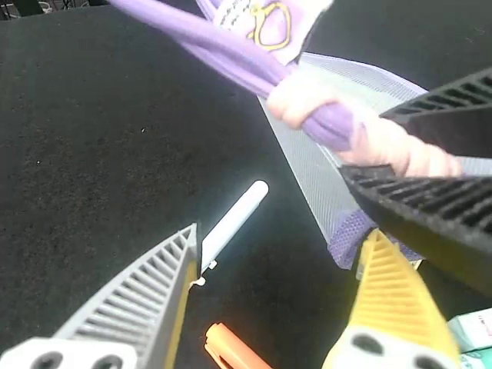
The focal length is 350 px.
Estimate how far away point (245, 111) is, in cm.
30.6
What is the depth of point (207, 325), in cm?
19.2
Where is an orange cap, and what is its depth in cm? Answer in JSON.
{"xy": [227, 350], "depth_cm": 17.4}
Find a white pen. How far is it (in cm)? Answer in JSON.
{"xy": [234, 219], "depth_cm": 23.3}
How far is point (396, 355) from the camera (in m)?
0.07
